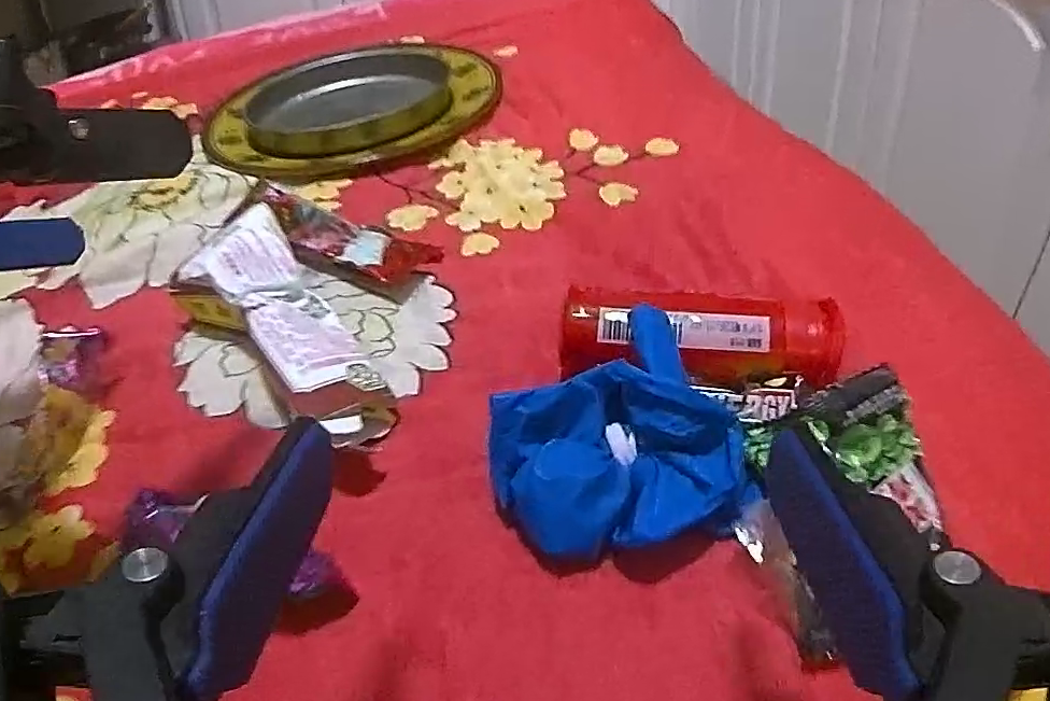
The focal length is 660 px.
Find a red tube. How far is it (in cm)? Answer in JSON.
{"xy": [732, 336], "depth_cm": 20.8}
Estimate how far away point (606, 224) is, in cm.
29.0
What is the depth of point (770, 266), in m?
0.26
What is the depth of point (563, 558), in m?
0.17
